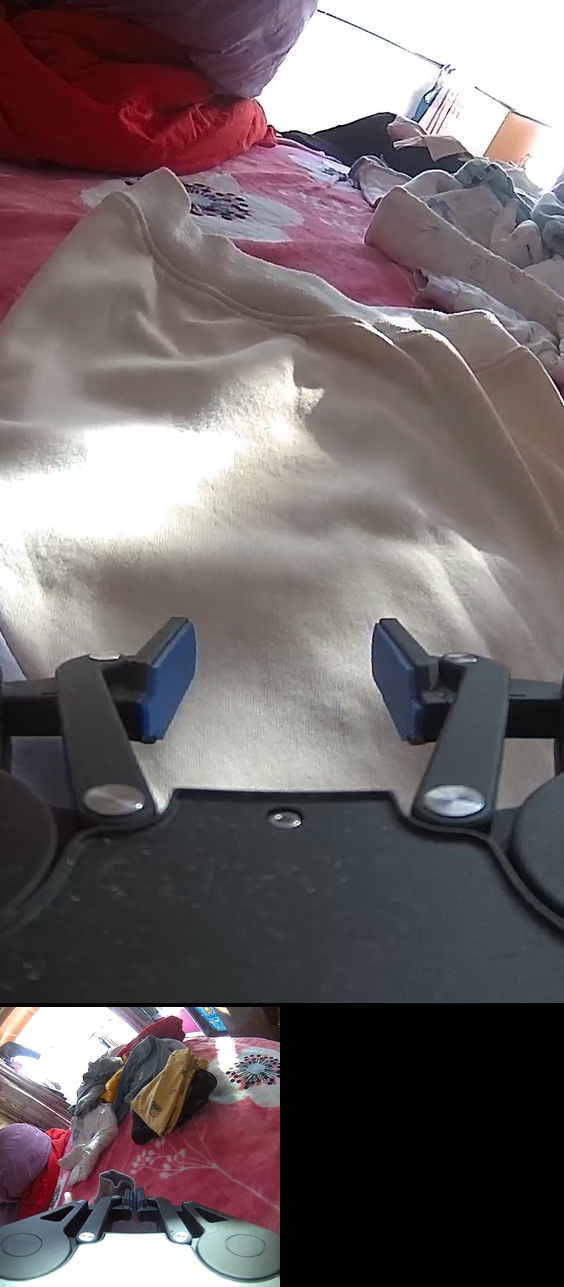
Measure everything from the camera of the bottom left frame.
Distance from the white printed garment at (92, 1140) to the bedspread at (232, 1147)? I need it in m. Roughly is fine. They're about 0.37m apart.
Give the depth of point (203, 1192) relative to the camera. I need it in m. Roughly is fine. 0.20m from the camera.
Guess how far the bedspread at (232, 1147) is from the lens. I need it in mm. Close to 201mm.
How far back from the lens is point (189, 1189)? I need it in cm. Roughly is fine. Roughly 22cm.
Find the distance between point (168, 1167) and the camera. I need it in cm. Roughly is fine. Roughly 27cm.
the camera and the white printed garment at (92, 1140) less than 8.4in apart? no
